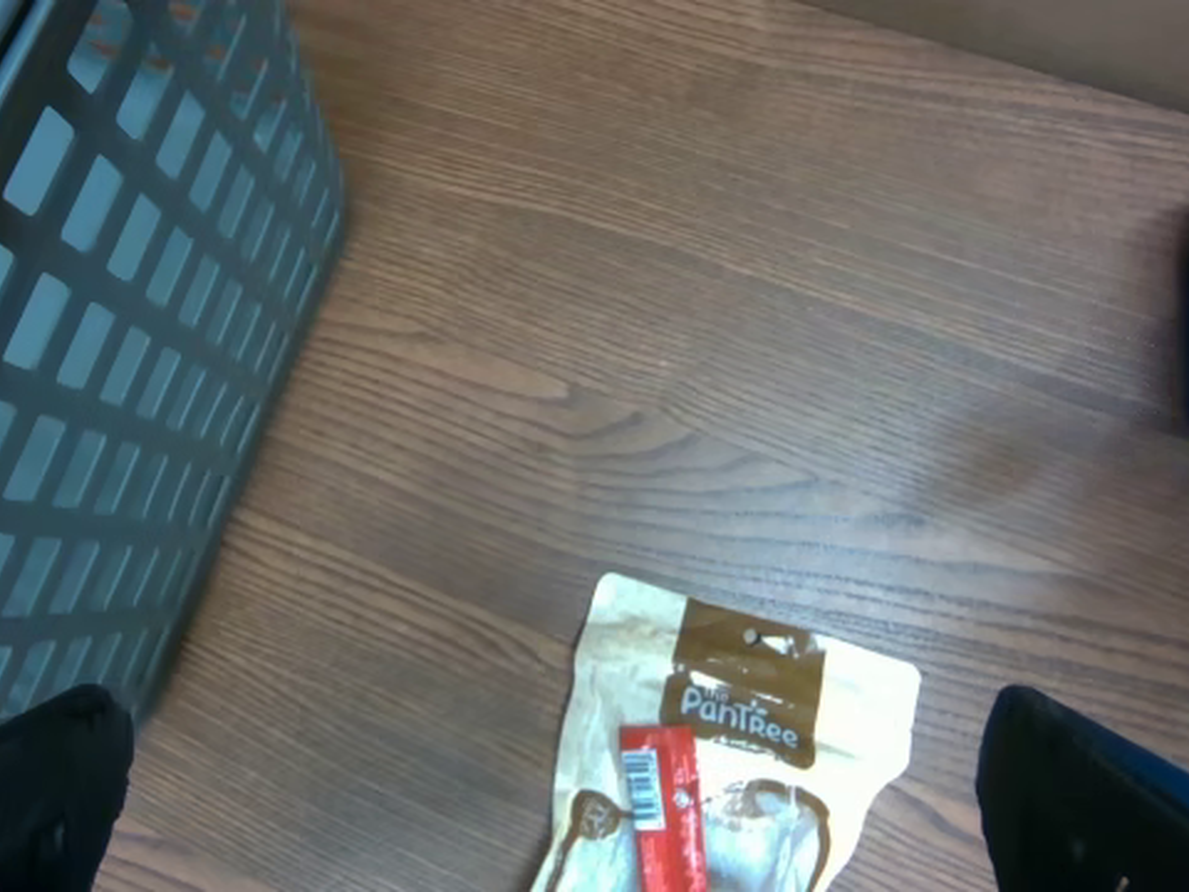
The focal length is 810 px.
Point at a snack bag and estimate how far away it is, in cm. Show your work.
Position in the image: (754, 709)
Edges: (564, 731), (878, 788)
Span in pixels = √((878 − 564)² + (788 − 731)²) = 319 px
True span ≈ 14.5 cm
Distance from the camera = focal length × true span / span in pixels = 810 × 14.5 / 319 = 36.8 cm
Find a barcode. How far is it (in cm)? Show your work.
Position in the image: (640, 759)
Edges: (639, 752), (649, 831)
Span in pixels = √((649 − 639)² + (831 − 752)²) = 80 px
True span ≈ 3.4 cm
Distance from the camera = focal length × true span / span in pixels = 810 × 3.4 / 80 = 34.4 cm
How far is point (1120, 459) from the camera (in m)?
0.392
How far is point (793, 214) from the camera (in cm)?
42.8
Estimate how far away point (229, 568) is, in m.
0.415
